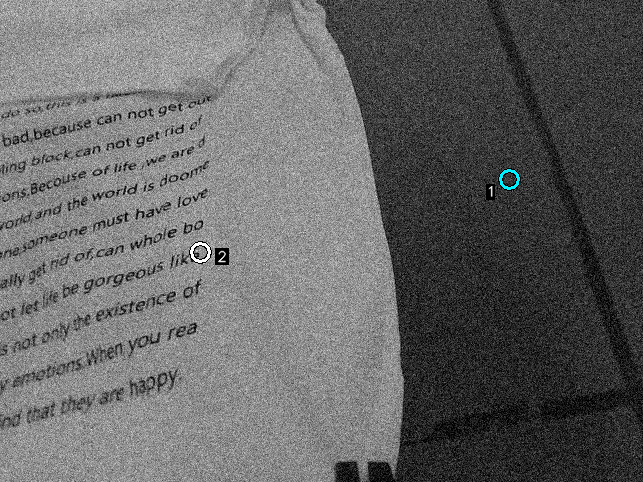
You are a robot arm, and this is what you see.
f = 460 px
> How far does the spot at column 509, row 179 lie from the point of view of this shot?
0.317 meters
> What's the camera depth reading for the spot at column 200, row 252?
0.277 meters
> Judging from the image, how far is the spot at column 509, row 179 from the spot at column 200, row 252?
0.209 meters
